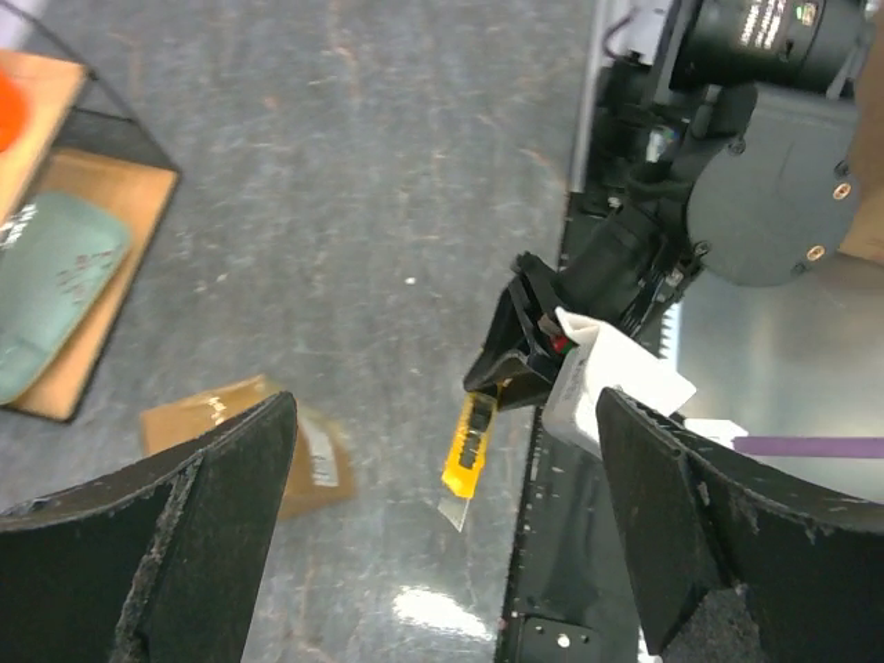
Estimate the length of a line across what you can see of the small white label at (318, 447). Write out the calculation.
True span: about 5.0 cm
Opposite edges: (312, 422), (328, 486)
Span in the image = sqrt((328 - 312)^2 + (486 - 422)^2) = 66 px
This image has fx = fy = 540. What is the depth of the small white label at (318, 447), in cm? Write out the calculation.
Distance from the camera = focal length * true span / span in the image = 540 * 5.0 / 66 = 40.9 cm
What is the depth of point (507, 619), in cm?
48.8
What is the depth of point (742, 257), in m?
0.20
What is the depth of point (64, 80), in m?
0.45
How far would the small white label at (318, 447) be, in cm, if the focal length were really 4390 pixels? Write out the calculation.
Distance from the camera = focal length * true span / span in the image = 4390 * 5.0 / 66 = 332.6 cm
